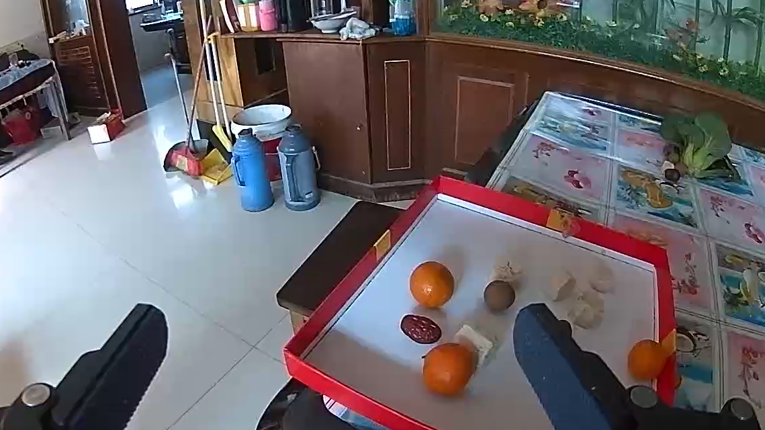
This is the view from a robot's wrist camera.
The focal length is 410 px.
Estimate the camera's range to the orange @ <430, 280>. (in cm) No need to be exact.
Looks like 28 centimeters.
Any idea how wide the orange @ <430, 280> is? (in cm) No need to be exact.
Probably around 3 centimeters.
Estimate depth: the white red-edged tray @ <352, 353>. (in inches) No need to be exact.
It's roughly 10 inches from the lens.
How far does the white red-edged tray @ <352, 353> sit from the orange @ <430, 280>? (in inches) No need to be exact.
Somewhere around 3 inches.
